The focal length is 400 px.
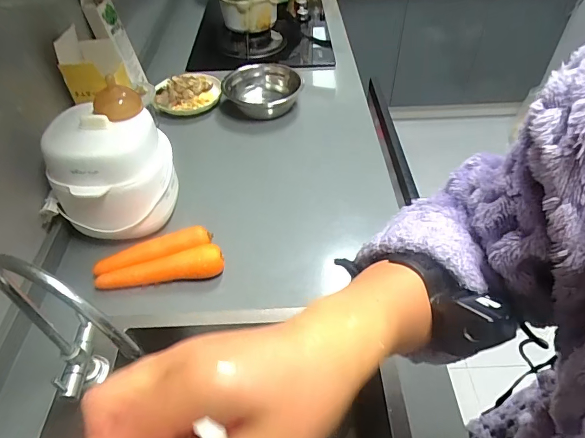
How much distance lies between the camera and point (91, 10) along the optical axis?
847mm

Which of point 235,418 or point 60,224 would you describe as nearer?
point 235,418

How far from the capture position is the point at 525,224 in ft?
0.856

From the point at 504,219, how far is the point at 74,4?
0.922 meters

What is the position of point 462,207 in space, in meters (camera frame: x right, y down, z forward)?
(0.135, -0.009, 0.321)

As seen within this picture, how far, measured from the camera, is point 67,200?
66.7cm

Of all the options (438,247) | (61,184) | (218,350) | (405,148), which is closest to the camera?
(218,350)

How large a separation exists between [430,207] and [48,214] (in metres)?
0.622

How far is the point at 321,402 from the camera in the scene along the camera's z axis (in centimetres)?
18.2

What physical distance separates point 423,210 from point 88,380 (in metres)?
0.490

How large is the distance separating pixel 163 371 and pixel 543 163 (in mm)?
231

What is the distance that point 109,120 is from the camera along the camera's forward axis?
641 mm

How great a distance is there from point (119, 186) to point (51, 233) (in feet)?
0.559

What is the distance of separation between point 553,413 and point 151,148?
0.633 m

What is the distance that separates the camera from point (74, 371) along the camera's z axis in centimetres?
51.4

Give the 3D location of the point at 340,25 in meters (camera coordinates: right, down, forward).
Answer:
(0.202, -0.808, 1.688)

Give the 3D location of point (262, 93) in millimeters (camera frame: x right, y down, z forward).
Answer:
(-80, -336, 1081)

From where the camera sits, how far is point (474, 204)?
0.303 m

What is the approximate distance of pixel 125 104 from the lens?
659 millimetres

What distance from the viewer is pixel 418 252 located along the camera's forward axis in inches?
11.47

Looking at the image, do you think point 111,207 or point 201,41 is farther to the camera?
point 201,41

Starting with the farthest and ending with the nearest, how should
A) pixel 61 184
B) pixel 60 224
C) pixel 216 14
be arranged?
pixel 216 14
pixel 60 224
pixel 61 184

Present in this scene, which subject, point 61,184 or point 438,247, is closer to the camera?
point 438,247
